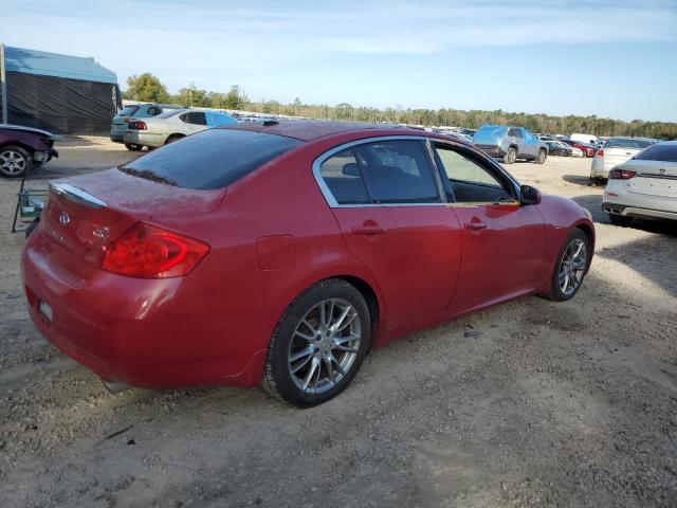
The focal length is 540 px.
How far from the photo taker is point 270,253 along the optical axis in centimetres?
266

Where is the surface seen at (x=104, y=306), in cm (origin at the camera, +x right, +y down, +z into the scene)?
(-104, 23, 239)

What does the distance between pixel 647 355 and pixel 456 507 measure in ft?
8.37

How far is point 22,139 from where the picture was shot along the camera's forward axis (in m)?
10.8

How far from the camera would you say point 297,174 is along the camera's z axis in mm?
2930

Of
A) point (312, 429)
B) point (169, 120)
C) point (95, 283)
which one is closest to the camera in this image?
point (95, 283)

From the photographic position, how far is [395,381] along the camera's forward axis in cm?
346

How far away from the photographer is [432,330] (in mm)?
4320

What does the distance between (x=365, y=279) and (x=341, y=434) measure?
859 millimetres

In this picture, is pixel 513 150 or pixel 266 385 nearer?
pixel 266 385

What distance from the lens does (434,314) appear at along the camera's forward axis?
3732 mm

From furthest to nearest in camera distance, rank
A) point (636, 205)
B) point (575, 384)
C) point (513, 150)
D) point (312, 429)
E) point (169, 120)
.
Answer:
point (513, 150) → point (169, 120) → point (636, 205) → point (575, 384) → point (312, 429)

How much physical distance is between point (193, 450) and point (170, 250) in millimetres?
1013

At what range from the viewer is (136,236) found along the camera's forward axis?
2418mm

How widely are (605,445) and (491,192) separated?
7.01ft

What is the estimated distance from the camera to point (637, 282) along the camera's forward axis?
607 cm

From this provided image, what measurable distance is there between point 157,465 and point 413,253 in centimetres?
185

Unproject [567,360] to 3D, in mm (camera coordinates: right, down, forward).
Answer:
(1671, 776, 3930)

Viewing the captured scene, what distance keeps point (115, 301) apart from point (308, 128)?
1.69m

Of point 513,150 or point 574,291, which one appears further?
point 513,150

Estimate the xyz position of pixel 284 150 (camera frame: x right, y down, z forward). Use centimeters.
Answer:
(-31, -58, 304)

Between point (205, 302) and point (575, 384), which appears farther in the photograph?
point (575, 384)

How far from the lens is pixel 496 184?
4.45 m
